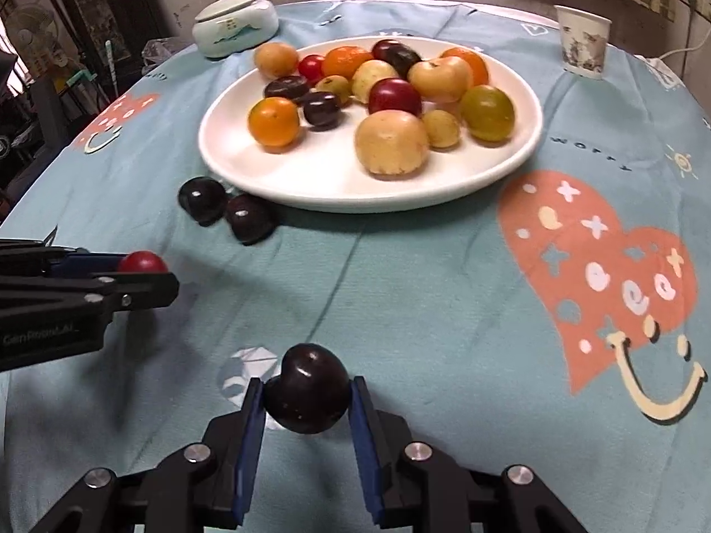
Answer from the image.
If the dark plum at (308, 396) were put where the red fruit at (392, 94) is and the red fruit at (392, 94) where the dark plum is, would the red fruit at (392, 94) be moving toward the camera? yes
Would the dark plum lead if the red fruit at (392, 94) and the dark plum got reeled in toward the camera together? yes
